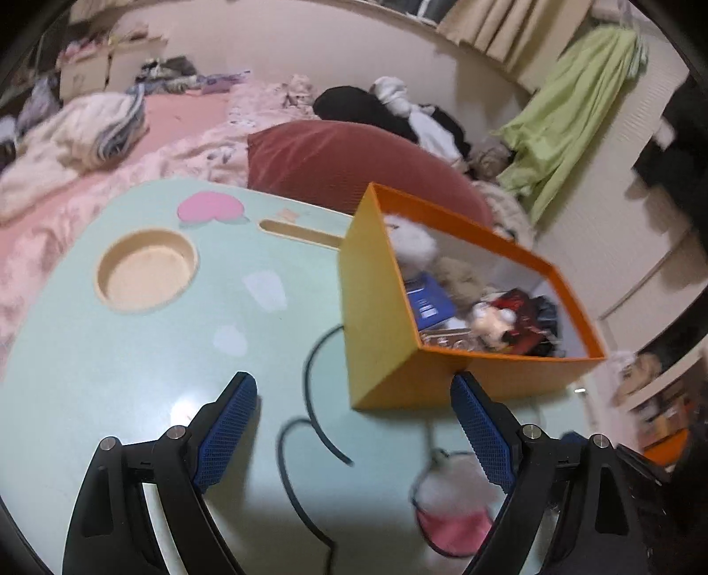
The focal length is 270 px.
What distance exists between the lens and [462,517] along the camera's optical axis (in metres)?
0.113

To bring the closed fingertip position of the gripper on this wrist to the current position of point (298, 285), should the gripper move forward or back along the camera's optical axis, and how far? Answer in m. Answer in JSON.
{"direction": "forward", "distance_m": 0.056}

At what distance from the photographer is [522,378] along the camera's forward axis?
0.146 metres

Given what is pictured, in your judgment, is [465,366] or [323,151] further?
[323,151]

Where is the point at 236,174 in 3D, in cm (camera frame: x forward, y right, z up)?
(42.2, -21.1, 23.0)

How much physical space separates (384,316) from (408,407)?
0.217 ft

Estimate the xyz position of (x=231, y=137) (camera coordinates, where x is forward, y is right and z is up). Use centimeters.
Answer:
(44.6, -25.2, 33.7)

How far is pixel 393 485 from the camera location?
120 mm

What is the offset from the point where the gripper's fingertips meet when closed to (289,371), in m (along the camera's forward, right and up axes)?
(0.014, -0.035, -0.004)

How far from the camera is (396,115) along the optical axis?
82.1 cm

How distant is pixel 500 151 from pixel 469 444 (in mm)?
1225

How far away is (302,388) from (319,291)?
2.88 inches

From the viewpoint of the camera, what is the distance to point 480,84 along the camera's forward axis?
886mm

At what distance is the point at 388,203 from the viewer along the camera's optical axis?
194mm

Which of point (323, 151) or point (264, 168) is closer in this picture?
point (323, 151)

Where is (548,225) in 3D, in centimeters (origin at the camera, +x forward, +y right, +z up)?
(85.1, 77.4, 30.0)

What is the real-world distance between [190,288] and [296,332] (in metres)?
0.076

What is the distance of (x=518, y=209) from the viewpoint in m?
0.791

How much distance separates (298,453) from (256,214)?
19.3 centimetres

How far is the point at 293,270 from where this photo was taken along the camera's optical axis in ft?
0.637

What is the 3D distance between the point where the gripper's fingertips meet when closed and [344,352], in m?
0.035

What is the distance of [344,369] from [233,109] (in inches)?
37.82

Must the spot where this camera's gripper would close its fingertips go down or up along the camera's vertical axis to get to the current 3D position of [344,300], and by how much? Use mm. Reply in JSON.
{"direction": "up", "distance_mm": 35}

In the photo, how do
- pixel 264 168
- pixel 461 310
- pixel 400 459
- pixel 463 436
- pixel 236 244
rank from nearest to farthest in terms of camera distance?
pixel 400 459, pixel 463 436, pixel 236 244, pixel 461 310, pixel 264 168

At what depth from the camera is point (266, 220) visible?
0.220 metres

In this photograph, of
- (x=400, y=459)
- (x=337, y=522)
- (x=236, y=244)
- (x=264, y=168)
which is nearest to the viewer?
(x=337, y=522)

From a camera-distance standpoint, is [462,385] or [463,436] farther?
[463,436]
